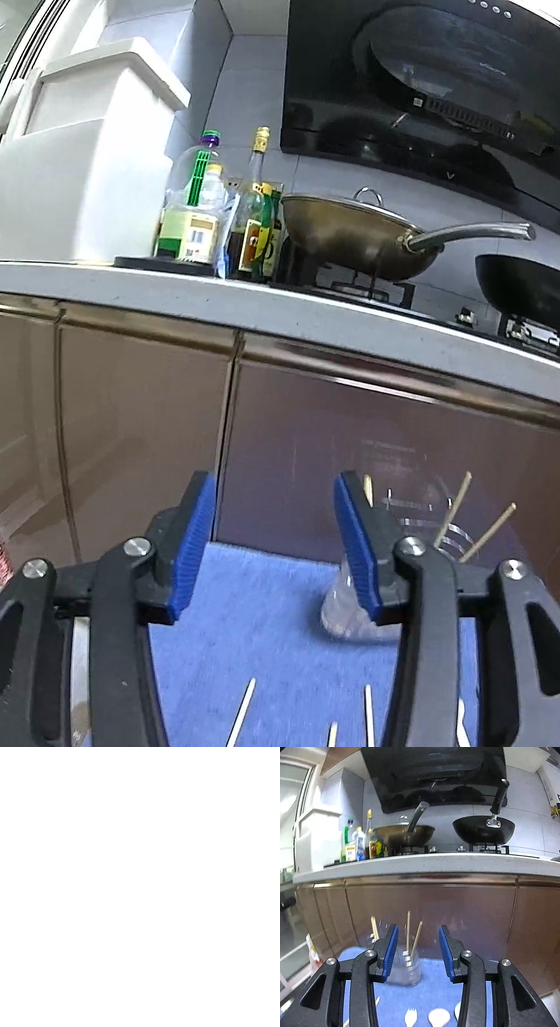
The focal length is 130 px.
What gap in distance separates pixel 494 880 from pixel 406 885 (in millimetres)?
240

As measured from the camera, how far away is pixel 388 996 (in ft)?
0.845

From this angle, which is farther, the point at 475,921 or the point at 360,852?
the point at 360,852

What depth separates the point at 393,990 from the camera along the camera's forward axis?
0.914 feet

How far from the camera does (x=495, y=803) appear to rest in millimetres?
325

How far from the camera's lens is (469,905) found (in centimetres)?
33.6

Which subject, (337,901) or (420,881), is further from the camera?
(337,901)

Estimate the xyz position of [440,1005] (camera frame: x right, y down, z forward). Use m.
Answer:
(0.050, 0.285, 0.222)

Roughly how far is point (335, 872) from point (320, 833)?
30.3 centimetres

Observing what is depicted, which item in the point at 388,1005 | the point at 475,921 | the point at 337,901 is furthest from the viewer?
the point at 337,901

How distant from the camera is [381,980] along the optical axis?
0.060m

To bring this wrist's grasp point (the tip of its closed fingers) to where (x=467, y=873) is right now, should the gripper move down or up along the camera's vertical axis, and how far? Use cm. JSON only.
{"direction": "up", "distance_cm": 7.8}

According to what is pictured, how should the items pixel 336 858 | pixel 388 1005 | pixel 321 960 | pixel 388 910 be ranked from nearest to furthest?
pixel 388 1005
pixel 388 910
pixel 336 858
pixel 321 960

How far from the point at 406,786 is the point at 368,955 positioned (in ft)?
3.029

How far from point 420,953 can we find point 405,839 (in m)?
0.482

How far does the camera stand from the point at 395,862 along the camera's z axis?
352 mm

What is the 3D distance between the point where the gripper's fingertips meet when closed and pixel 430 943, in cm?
29.9

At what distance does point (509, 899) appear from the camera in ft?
0.992

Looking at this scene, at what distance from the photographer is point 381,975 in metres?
0.060

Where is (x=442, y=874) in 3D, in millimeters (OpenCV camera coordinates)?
(58, -32, 334)

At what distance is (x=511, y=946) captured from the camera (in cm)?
32.6

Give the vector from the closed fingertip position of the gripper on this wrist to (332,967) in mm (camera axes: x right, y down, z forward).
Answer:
(-50, 3, -74)

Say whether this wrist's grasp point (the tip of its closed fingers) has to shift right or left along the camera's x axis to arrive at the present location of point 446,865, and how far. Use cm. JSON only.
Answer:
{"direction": "right", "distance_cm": 6.5}

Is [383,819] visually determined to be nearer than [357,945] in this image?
No

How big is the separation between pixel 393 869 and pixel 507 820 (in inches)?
18.67

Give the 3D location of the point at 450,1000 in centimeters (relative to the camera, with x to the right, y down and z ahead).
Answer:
(7.8, 28.0, 23.2)

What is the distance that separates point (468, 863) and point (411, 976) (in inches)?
12.58
